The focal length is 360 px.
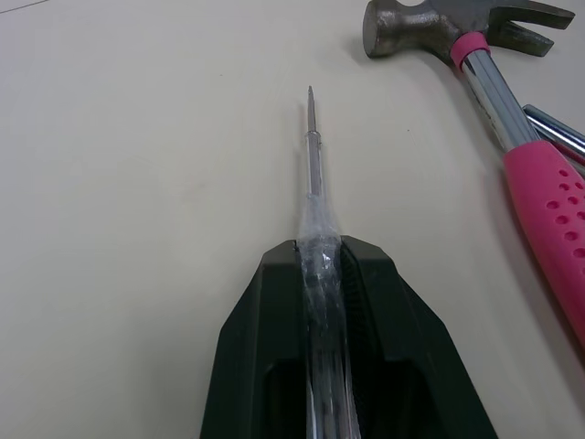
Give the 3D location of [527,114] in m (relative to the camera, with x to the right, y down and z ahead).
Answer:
(0.080, -0.036, 0.120)

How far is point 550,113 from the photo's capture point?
12.4cm

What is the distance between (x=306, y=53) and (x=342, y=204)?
0.233 feet

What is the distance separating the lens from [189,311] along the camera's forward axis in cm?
9.4

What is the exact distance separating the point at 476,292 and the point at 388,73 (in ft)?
0.28

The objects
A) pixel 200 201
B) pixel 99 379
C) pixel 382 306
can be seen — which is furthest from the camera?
pixel 200 201

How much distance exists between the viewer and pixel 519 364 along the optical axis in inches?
3.39

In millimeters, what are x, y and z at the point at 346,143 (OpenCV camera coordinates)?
(19, -26, 119)

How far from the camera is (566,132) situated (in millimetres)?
114

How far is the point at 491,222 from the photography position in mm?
105

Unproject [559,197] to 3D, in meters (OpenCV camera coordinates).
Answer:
(0.074, -0.007, 0.098)

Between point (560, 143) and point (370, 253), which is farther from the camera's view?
point (560, 143)

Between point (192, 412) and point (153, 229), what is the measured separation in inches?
2.03

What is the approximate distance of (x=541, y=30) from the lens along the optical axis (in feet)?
0.47

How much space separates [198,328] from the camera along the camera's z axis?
92 millimetres

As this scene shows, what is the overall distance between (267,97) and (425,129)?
57 mm

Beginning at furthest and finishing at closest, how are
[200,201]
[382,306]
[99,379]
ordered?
[200,201] → [99,379] → [382,306]

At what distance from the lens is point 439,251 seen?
10.1cm

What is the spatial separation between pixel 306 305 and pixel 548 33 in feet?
0.50

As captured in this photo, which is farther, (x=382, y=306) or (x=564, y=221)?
(x=564, y=221)

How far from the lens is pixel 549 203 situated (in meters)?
0.10

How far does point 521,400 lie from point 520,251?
0.129ft
